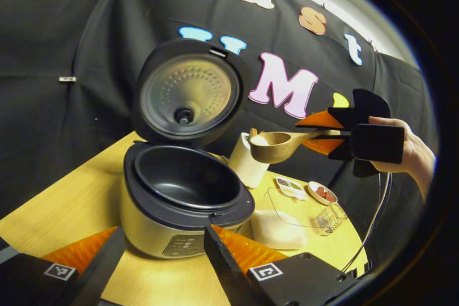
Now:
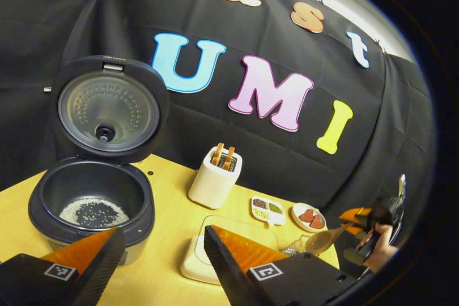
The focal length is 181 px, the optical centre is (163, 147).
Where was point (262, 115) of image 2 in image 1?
[277, 104]
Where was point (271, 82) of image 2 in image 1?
[284, 76]
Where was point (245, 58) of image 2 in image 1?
[262, 55]
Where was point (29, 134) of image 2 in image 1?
[42, 128]
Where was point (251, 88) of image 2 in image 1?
[267, 81]
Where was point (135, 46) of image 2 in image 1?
[158, 38]
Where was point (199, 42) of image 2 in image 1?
[222, 38]
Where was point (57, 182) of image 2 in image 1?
[138, 169]
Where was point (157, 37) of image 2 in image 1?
[181, 30]
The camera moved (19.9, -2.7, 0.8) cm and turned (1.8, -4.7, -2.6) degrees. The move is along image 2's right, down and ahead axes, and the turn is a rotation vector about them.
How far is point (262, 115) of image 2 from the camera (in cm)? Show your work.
Match in image 1: (277, 104)
Lens distortion: too large to triangulate
Depth by eye ~ 69.4 cm
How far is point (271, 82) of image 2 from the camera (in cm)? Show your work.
Match in image 1: (284, 76)
Lens distortion: too large to triangulate
Depth by eye ~ 63.7 cm
